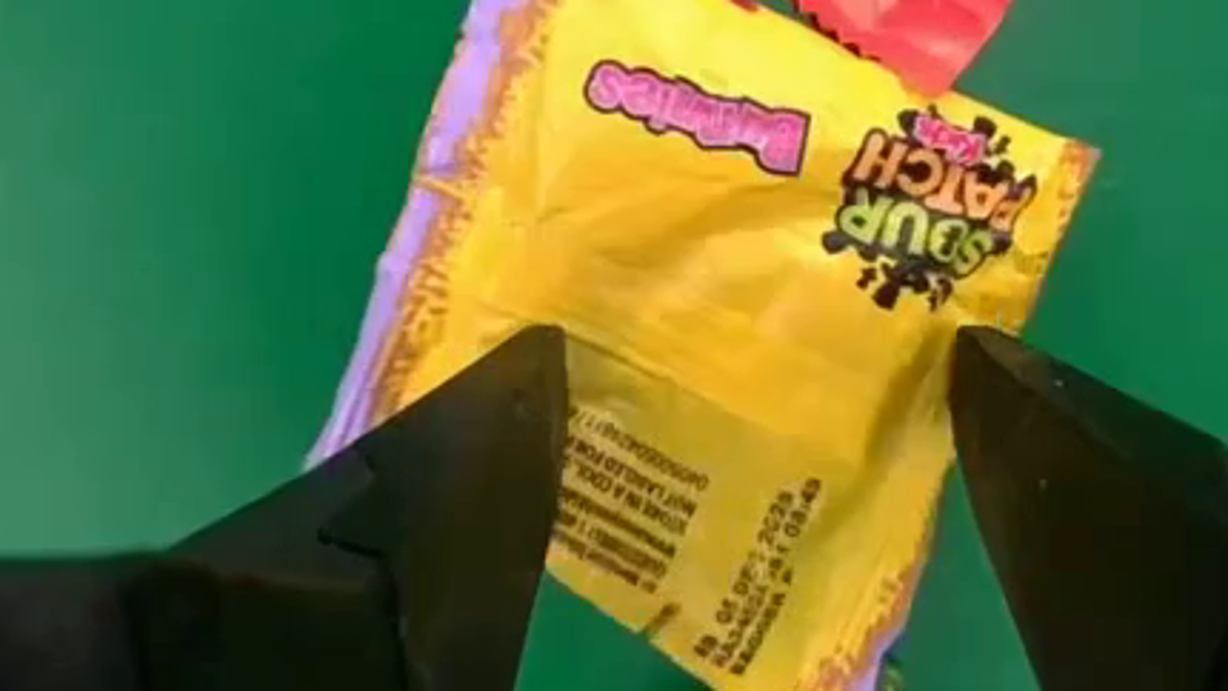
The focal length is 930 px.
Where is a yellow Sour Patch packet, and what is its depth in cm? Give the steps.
Position in the image: (698, 198)
Edges: (557, 575), (812, 32)
Span in the image = √((812 − 557)² + (575 − 32)²) = 600 px
True span ≈ 7.0 cm
Depth = focal length × true span ÷ span in the image = 930 × 7.0 ÷ 600 = 10.8 cm
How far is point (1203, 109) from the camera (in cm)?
11.4
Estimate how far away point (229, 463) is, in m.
0.116
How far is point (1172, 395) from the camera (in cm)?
12.1
